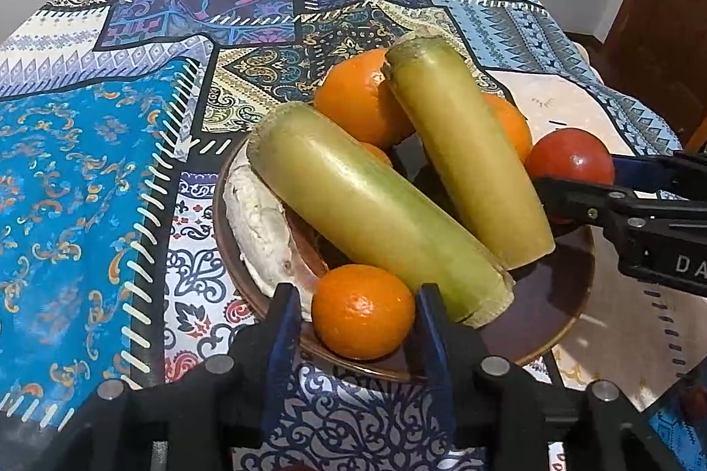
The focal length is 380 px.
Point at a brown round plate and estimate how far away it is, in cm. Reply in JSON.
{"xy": [549, 313], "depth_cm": 14.2}
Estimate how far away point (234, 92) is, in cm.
25.9
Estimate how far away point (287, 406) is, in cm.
13.0
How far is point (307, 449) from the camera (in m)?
0.120
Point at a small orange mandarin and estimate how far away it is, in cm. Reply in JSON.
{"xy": [362, 311], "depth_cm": 11.0}
